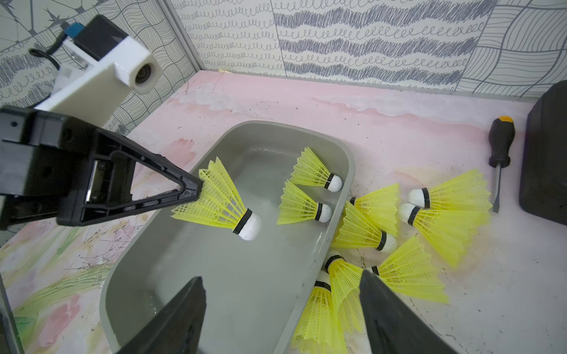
The answer for where the yellow-green shuttlecock at pixel (300, 208) is vertically in the image relative to the screwdriver at pixel (503, 132) is down.
If the robot picked up the screwdriver at pixel (503, 132), it would carry it to the yellow-green shuttlecock at pixel (300, 208) by moving it to the left in the frame.
